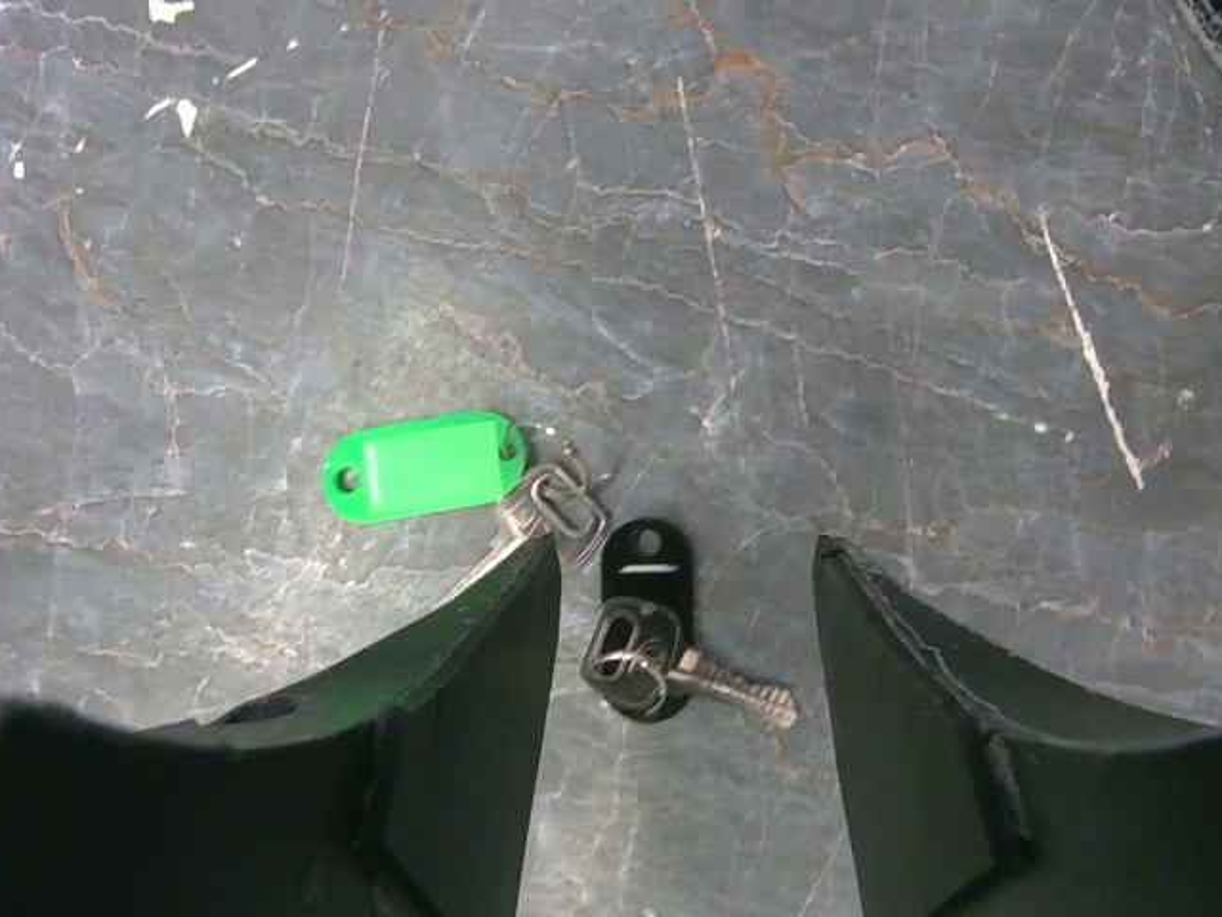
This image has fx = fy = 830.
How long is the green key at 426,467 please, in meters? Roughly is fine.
around 0.05 m
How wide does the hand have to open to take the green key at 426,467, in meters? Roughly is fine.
around 0.02 m
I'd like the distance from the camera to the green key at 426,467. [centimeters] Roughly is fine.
around 19 cm
